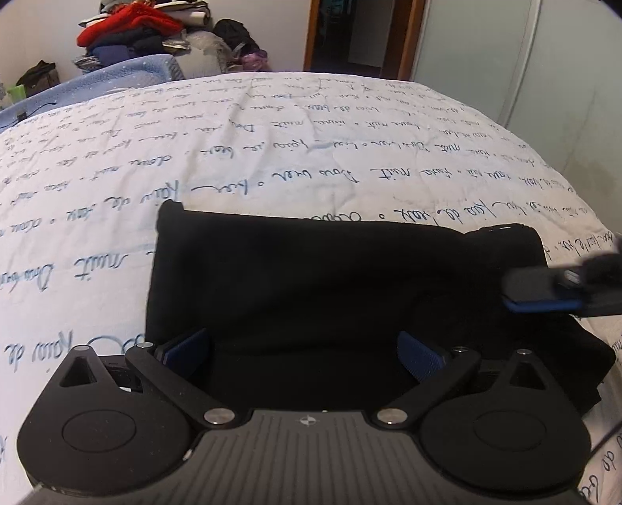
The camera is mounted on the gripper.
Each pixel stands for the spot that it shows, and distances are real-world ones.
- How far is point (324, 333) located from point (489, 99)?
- ~108.6 cm.
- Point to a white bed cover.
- (270, 147)
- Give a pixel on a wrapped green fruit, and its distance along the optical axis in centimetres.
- Can't see any wrapped green fruit.
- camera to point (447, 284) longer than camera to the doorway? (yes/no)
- No.
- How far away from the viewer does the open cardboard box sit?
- Not in frame.
